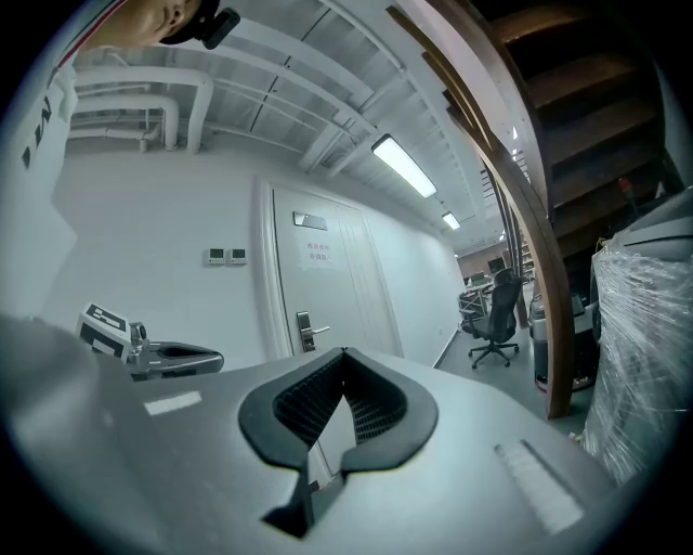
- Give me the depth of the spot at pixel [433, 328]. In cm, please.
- 196.9 centimeters
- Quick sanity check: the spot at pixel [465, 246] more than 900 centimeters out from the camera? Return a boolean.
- false
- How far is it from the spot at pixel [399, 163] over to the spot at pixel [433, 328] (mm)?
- 1986 millimeters
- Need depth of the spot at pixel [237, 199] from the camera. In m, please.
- 0.819 meters
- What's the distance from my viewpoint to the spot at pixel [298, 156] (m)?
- 1.274 meters
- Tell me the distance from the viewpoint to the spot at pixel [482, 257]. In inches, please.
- 143.5 inches
